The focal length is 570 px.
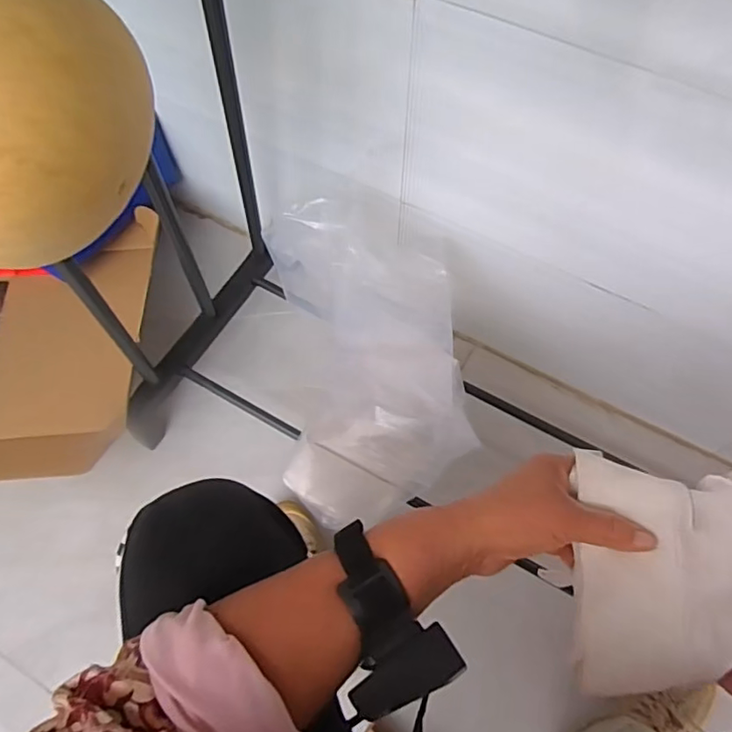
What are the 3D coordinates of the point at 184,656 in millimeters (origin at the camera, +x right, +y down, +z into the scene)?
(-101, 161, 314)

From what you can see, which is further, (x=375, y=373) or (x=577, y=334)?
(x=577, y=334)

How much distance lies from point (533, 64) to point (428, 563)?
0.53m

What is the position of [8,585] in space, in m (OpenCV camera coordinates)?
(-0.519, 0.318, 0.823)

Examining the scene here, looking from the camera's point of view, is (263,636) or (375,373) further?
(375,373)

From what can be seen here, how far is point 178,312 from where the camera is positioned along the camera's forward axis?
95.4 cm

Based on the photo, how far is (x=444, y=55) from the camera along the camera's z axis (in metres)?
0.60

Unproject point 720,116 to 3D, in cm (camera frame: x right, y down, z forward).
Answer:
(37.1, -26.2, 59.5)

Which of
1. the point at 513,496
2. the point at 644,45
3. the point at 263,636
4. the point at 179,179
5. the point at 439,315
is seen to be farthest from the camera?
the point at 179,179

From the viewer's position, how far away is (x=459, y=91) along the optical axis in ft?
2.11

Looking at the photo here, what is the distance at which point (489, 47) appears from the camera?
593 mm

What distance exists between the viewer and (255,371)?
1015mm

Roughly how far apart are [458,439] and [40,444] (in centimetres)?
72.3

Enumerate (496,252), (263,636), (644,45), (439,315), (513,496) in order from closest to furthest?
1. (263,636)
2. (513,496)
3. (644,45)
4. (439,315)
5. (496,252)

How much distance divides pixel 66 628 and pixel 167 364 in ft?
1.29

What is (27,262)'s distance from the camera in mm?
344

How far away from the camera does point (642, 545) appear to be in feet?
1.21

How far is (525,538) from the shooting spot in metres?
0.37

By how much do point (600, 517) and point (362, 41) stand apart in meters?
0.53

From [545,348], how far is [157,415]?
25.12 inches

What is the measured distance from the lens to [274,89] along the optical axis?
28.73 inches

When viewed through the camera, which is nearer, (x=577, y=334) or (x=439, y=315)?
(x=439, y=315)

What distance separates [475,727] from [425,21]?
83.2 centimetres
